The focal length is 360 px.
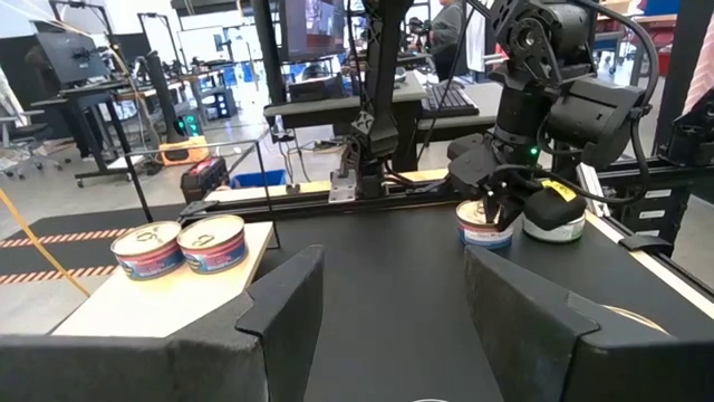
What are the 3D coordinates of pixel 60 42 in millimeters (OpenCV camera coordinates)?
(-2839, -1533, 3395)

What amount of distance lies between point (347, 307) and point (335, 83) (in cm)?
79.4

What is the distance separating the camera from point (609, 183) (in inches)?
27.00

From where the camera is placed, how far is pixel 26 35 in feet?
11.583

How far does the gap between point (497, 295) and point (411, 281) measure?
1.331 ft

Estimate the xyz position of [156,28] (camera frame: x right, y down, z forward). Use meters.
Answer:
(-2.329, -2.018, 4.102)

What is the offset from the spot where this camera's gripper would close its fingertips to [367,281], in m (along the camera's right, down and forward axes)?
(0.000, 0.085, 0.380)

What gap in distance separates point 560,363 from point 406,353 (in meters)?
0.336

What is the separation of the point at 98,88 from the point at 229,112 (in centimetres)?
142.1

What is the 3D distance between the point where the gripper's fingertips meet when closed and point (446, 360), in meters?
0.295

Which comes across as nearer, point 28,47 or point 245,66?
point 28,47

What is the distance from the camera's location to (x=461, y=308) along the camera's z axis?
0.424 m

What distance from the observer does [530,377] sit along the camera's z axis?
72 millimetres

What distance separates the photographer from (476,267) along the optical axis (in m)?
0.094

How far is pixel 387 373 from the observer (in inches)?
13.91

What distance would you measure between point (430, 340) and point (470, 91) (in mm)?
1138

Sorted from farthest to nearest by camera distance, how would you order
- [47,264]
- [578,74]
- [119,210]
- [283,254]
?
[119,210], [47,264], [283,254], [578,74]

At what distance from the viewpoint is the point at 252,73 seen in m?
4.464

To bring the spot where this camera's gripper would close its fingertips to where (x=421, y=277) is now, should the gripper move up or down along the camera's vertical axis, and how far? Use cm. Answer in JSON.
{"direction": "down", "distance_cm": 7.9}

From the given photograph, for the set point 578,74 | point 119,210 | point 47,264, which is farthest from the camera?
point 119,210

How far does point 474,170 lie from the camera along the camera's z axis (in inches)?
16.62

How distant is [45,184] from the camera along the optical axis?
12.958 feet

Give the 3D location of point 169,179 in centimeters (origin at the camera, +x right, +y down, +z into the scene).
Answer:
(-195.1, -25.9, 367.6)

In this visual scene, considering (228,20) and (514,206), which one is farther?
(228,20)

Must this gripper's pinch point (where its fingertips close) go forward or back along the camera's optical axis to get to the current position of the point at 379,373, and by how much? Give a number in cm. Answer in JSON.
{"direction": "forward", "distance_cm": 24.5}

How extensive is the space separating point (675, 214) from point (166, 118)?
405.4 cm

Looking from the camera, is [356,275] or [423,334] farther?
[356,275]
